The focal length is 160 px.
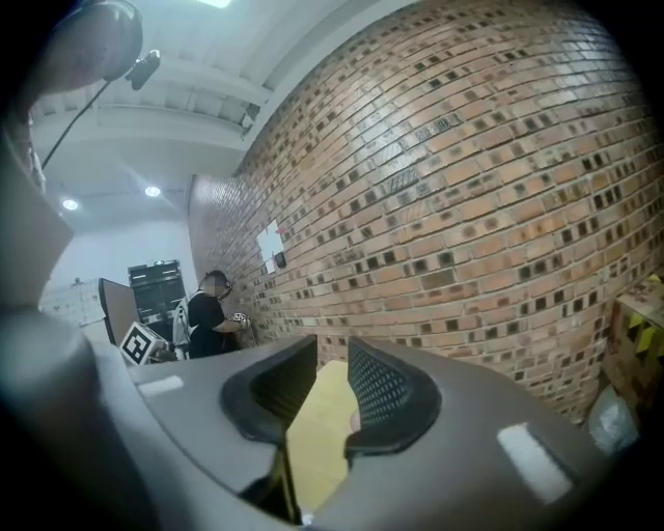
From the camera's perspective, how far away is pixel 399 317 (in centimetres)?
58.0

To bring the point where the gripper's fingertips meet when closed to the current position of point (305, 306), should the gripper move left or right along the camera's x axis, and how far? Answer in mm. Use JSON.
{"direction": "left", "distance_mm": 156}

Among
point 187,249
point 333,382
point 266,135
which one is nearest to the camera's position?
point 333,382

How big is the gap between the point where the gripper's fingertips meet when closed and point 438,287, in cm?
53.1

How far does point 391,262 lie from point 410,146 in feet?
1.424

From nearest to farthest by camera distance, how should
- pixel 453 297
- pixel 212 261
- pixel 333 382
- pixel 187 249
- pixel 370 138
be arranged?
pixel 453 297
pixel 370 138
pixel 333 382
pixel 212 261
pixel 187 249

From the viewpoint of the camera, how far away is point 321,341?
0.890 m

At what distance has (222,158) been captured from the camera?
109.3cm

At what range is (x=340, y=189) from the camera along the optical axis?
0.652m

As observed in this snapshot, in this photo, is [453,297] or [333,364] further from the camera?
[333,364]

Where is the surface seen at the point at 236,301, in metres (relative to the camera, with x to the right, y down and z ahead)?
(-1.211, 0.520, 1.757)

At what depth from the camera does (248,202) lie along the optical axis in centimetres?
117.7

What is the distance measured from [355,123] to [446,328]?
89.8 centimetres

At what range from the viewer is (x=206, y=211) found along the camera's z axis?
87.65 inches

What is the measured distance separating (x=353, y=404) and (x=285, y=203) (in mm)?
1046

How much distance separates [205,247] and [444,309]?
354.3 centimetres

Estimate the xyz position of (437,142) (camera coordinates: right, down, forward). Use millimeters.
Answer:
(352, -395, 395)

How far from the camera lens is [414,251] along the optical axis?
20.30 inches

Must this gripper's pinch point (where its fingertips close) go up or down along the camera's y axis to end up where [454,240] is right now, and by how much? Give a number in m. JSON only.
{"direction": "up", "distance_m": 0.117}

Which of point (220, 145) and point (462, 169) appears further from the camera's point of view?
point (220, 145)

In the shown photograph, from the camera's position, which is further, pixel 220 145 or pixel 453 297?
pixel 220 145

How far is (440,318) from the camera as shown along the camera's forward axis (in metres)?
0.485

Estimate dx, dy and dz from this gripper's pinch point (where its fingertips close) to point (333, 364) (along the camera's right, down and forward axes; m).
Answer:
(0.013, 0.545, 0.692)

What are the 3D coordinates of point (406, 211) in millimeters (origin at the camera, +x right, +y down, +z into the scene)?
(259, -172, 510)

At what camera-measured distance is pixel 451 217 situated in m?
0.423

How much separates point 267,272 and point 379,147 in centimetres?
105.5

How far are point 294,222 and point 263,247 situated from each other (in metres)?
0.409
